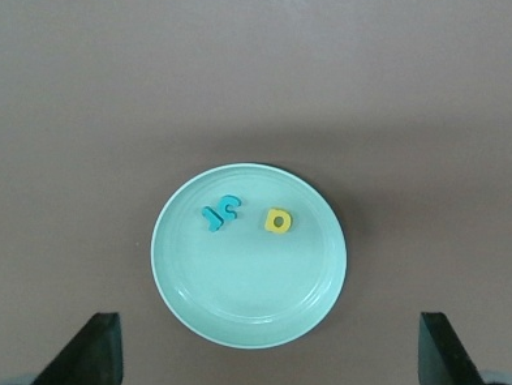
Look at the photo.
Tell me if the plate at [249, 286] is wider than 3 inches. Yes
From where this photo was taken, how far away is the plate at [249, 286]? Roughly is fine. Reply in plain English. 21 inches.
